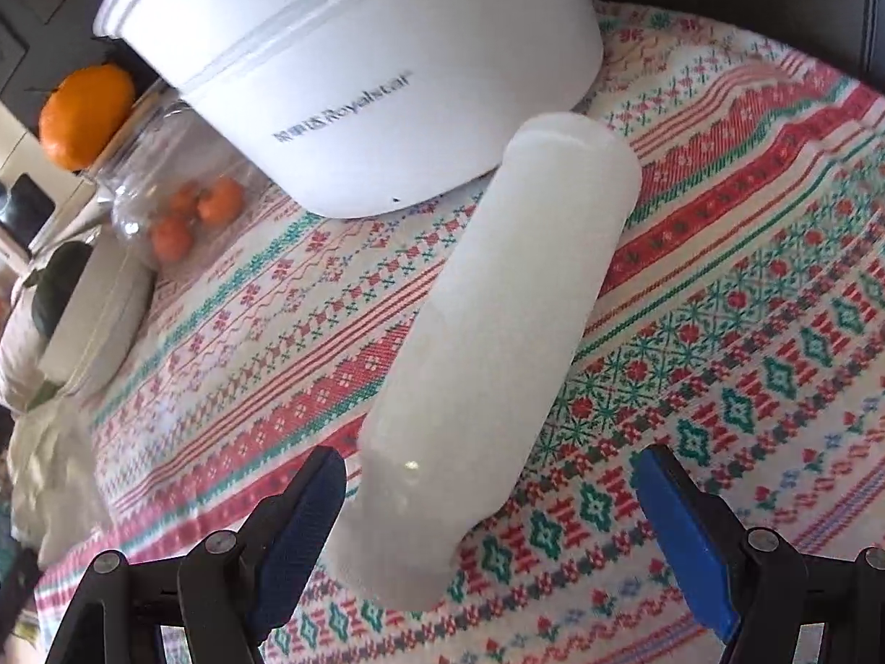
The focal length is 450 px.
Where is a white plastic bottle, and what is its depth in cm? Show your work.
Location: (490, 345)
Opposite edges: (411, 326), (556, 397)
Size in pixels = √((556 - 411)² + (397 - 326)²) = 161 px
Actual size ≈ 4.7 cm
Distance = focal length · actual size / size in pixels = 450 · 4.7 / 161 = 13.1 cm
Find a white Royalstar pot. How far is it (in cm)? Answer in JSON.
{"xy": [373, 41], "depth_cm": 12.4}
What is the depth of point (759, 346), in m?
0.127
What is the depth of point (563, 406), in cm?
14.5
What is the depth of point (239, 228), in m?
0.287
